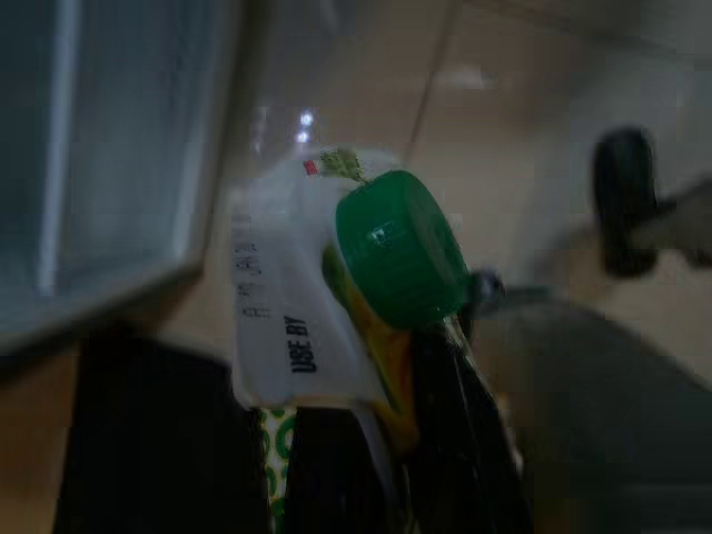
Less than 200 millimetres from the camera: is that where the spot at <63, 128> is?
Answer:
No.
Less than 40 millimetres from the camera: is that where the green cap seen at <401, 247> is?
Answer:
No.
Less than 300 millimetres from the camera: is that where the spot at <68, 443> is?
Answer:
No.
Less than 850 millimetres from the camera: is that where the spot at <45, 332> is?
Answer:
Yes.
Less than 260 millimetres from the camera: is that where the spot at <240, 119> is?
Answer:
No.
